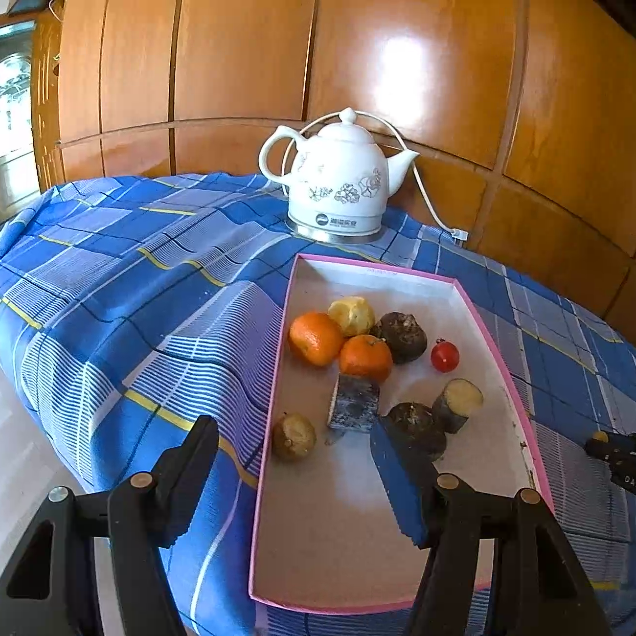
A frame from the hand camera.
Query: Subtracting the camera distance of the white kettle seen at (334, 181) from that of the small red tomato seen at (444, 356), is the result negative or positive?
Result: negative
Query: If the gripper drifted off the white kettle seen at (334, 181) and ended up over the small red tomato seen at (444, 356), which way did it drift, left or right?
Result: right
